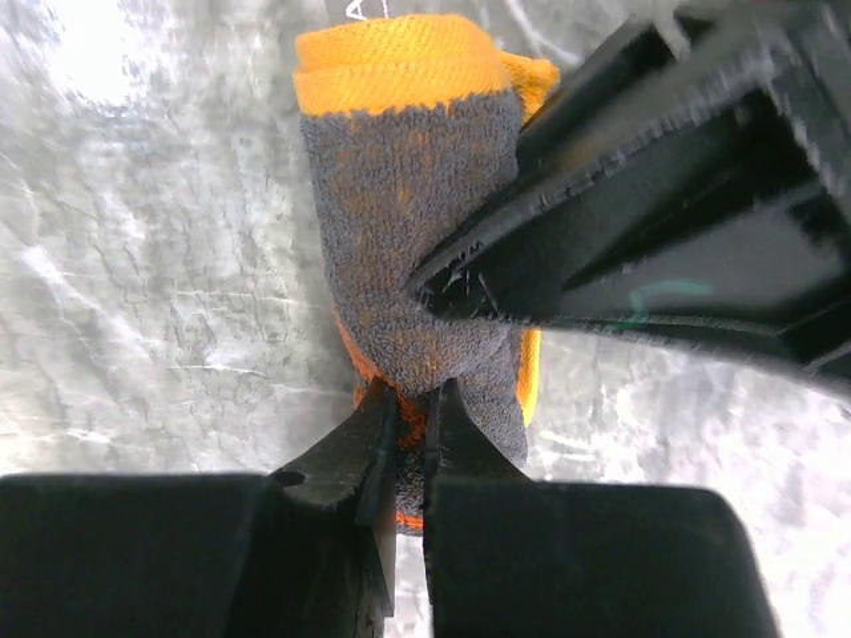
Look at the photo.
How far is the grey-and-orange terry-cloth towel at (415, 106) from the end effector fingertips? Round it. -> Around 8 centimeters
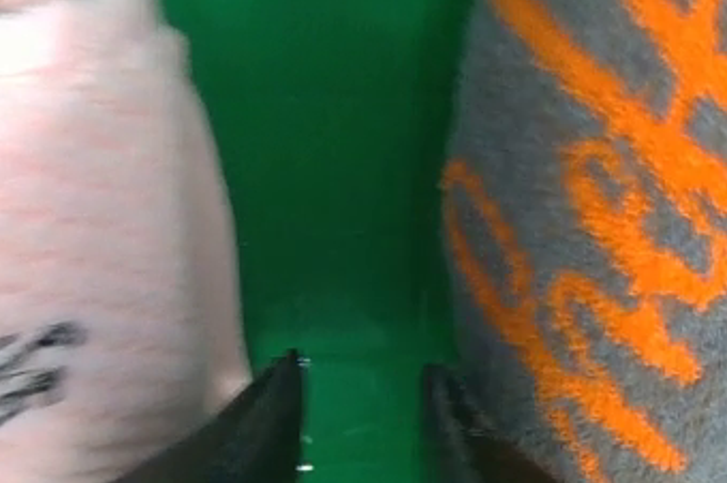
How far is the grey-and-orange terry-cloth towel at (666, 43) from the end effector fingertips? Round it. -> Around 8 centimeters
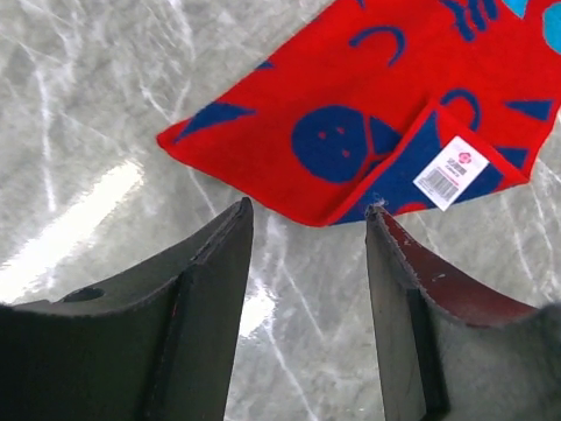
How far is the white label from the end effector fingertips? Round it. -> Around 21 centimeters
